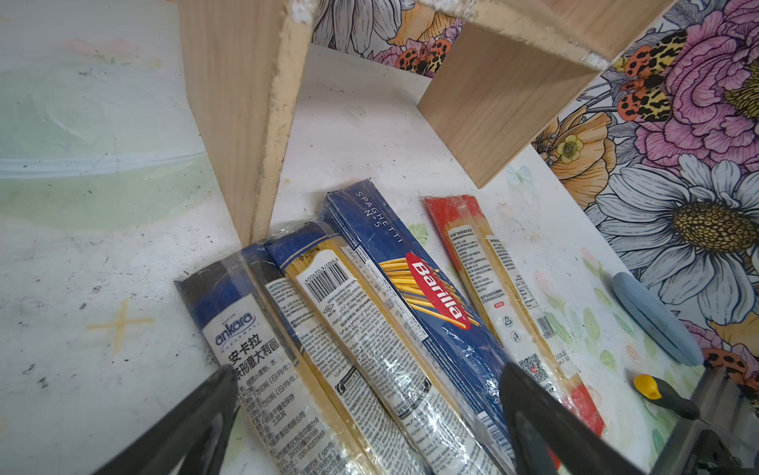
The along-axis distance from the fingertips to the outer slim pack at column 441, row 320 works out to 114 mm.
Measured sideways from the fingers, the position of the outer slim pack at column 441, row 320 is 65 mm right.
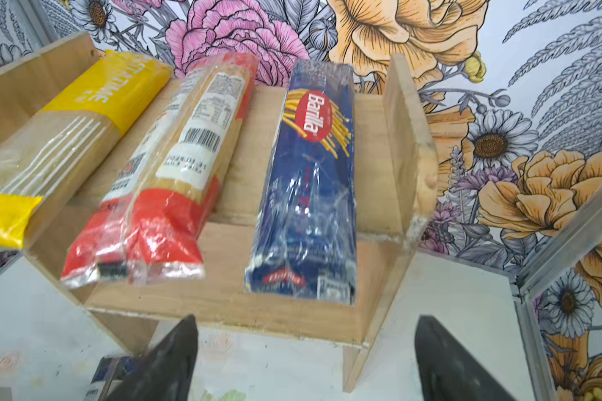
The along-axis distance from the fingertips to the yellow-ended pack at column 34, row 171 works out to 120 mm.
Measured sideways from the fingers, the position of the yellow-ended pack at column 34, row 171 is 191 mm left.
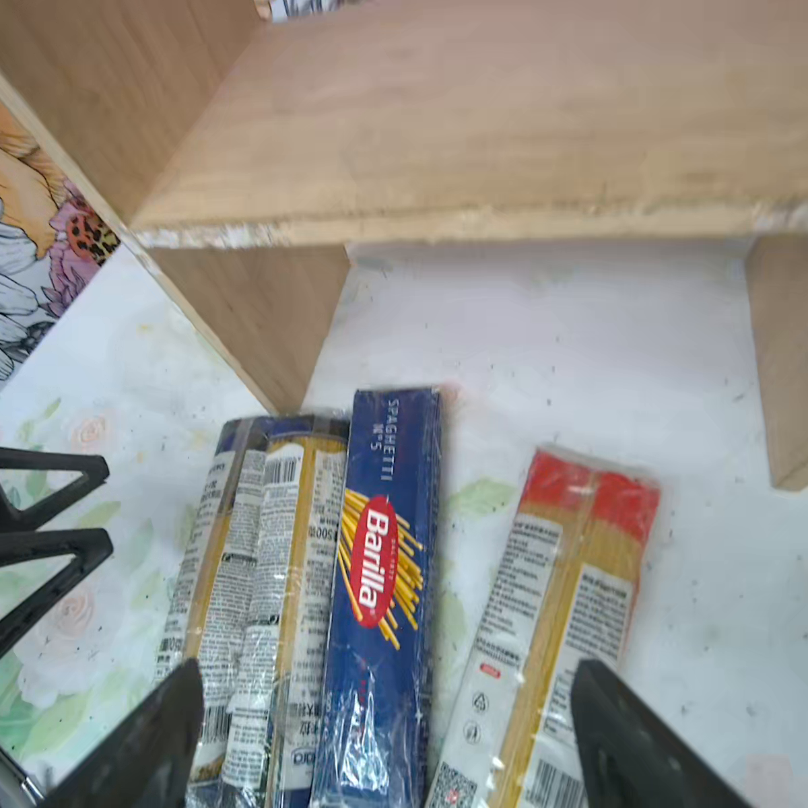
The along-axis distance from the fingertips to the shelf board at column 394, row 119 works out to 206 mm.
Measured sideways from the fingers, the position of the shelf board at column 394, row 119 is 6 mm right.
